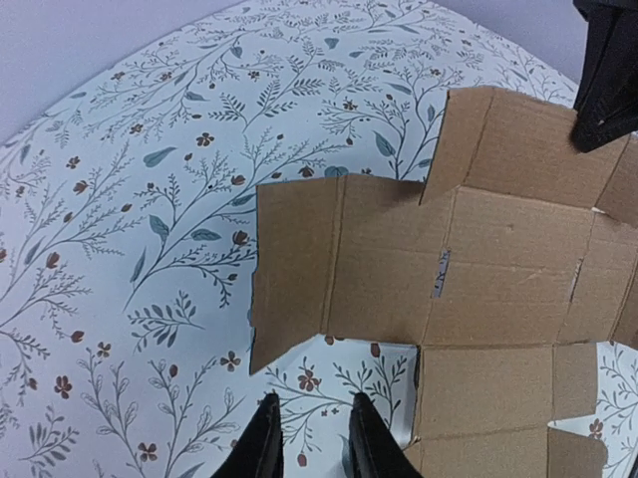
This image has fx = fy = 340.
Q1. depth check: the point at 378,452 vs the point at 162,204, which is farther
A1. the point at 162,204

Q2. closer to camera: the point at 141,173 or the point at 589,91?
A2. the point at 589,91

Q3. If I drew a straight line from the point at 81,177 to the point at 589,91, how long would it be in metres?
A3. ~0.389 meters

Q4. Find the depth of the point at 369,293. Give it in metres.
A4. ~0.192 meters

